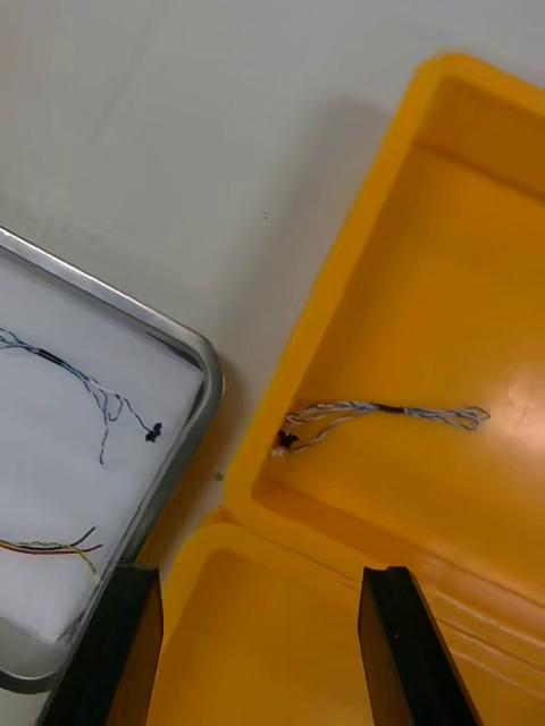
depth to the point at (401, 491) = 31.4cm
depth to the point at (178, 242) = 32.4cm
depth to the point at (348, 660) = 30.9cm
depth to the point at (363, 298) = 32.1cm
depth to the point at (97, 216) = 32.5cm
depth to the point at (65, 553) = 31.1cm
